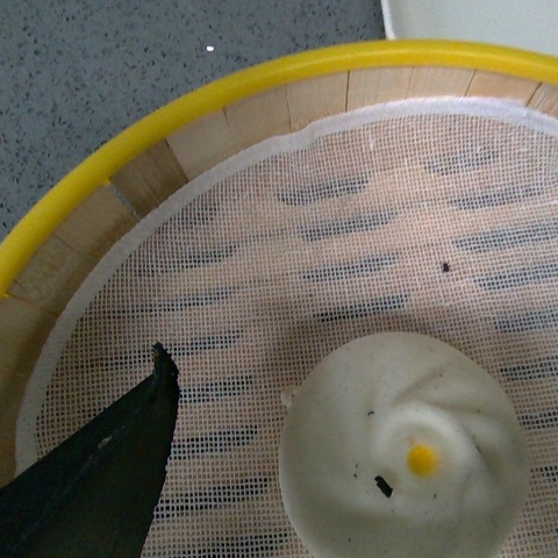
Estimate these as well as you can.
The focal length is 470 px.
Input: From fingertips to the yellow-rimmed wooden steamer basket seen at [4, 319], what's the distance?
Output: 8.3 centimeters
